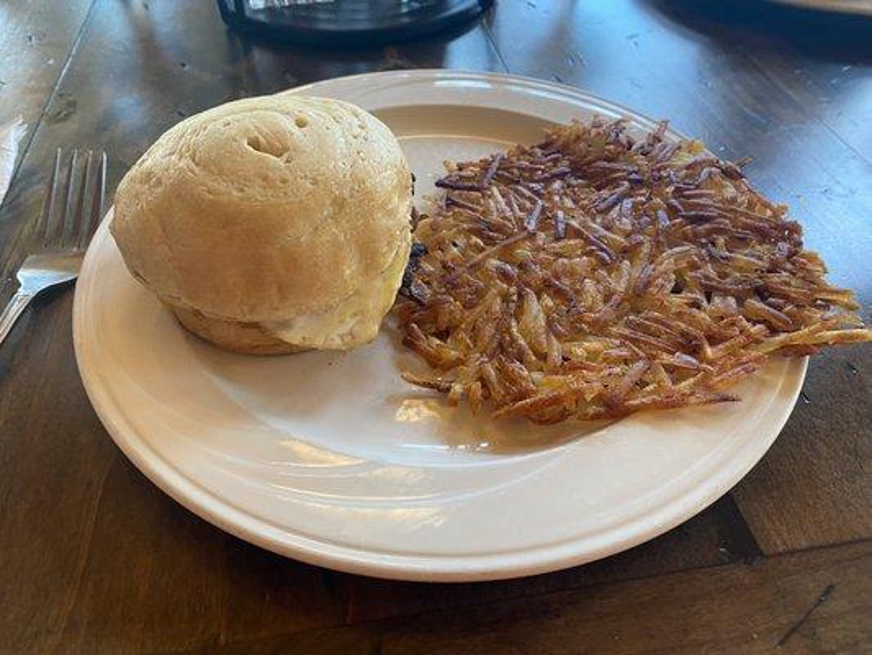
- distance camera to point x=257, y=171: 31.4 centimeters
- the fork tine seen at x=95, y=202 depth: 42.1 centimeters
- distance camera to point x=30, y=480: 31.7 centimeters
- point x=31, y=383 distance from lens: 34.8 centimeters
